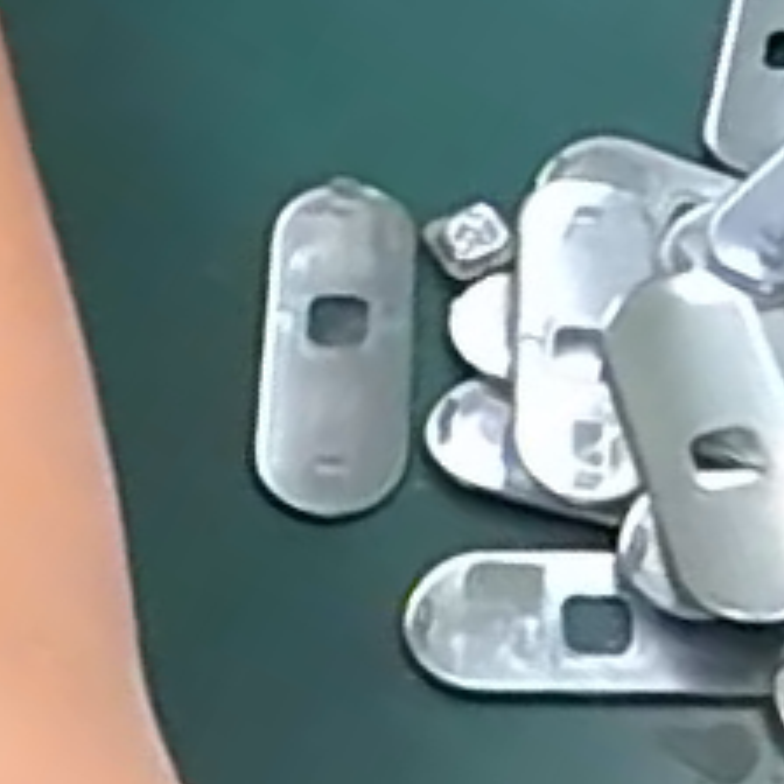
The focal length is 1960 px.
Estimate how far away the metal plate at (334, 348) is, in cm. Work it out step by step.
Edges: (345, 179), (328, 519)
Actual size: about 4.4 cm
Apparent size = sqrt((345 - 328)^2 + (519 - 179)^2) = 340 px
Distance from the camera = focal length * actual size / apparent size = 1960 * 4.4 / 340 = 25.4 cm
